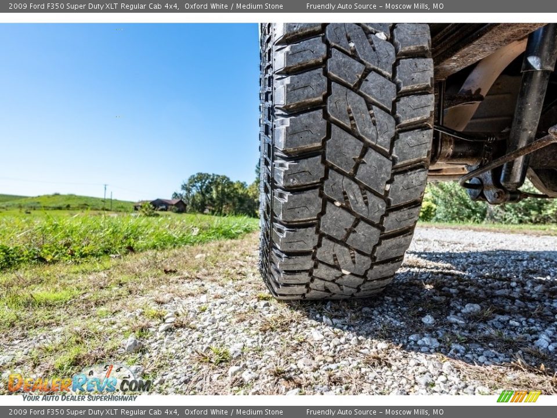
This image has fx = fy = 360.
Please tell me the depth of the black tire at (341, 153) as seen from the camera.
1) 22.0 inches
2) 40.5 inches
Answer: 1)
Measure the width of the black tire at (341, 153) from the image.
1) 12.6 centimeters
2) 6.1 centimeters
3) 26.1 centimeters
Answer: 3)
